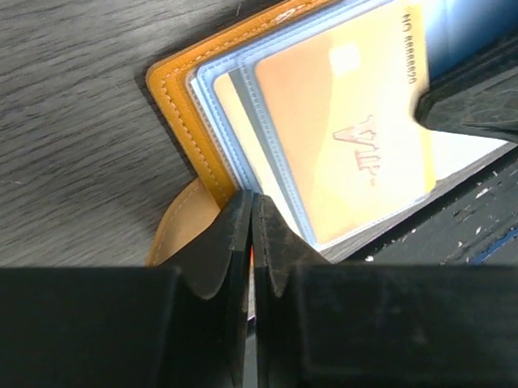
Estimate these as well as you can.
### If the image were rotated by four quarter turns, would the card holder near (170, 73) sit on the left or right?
left

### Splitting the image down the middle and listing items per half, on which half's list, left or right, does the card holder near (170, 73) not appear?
right

